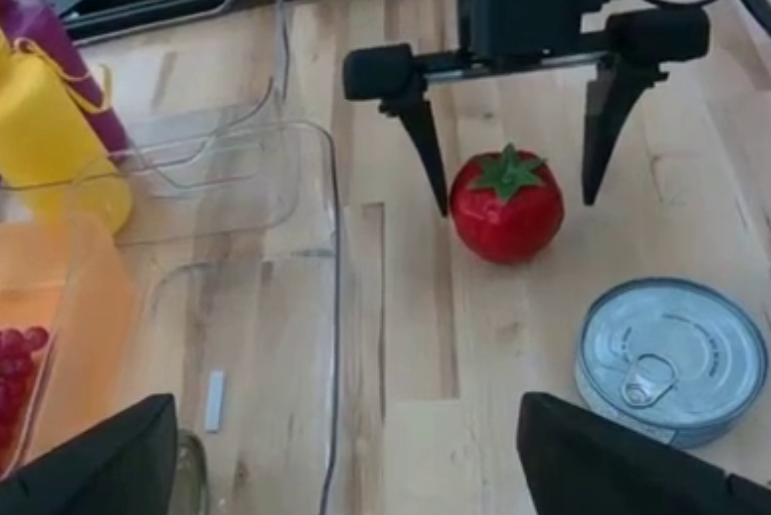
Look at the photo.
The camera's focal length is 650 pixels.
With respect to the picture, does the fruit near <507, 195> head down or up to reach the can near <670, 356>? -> down
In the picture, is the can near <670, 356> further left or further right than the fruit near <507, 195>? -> right
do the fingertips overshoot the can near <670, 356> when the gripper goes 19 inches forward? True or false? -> True.
